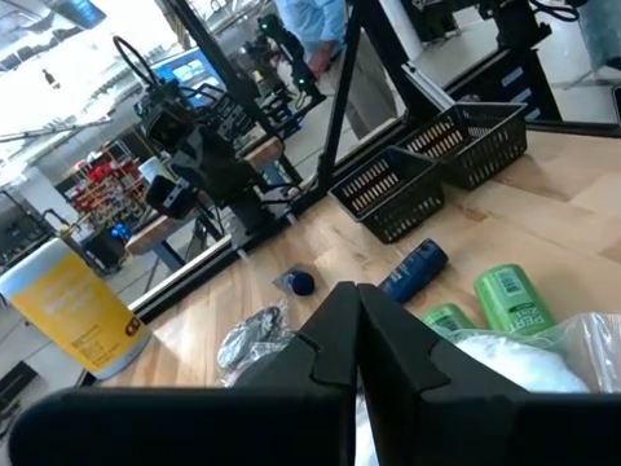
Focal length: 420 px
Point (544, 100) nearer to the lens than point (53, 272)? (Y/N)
N
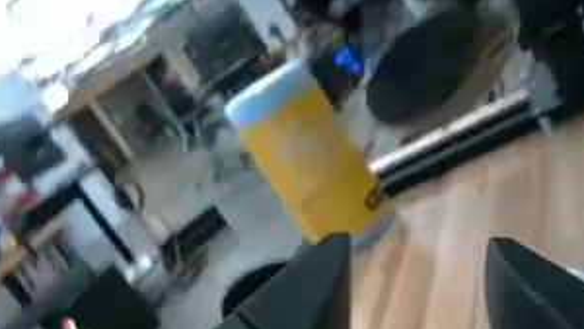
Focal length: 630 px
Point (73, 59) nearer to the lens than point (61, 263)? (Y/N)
N
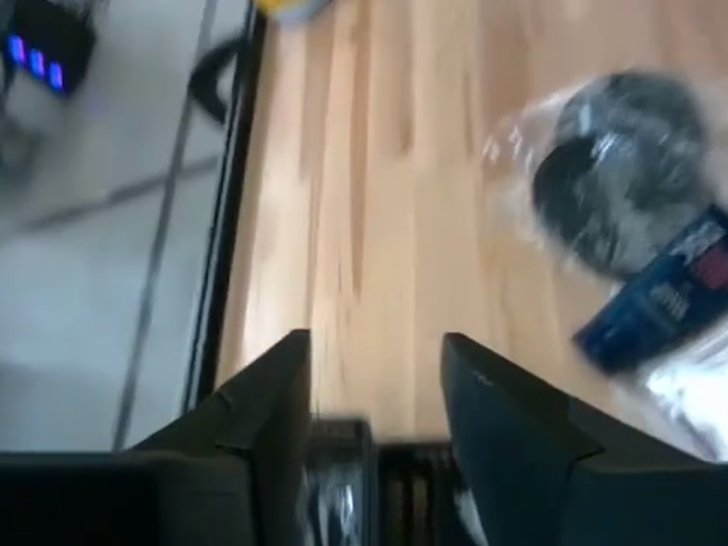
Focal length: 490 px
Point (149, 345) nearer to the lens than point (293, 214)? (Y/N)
N
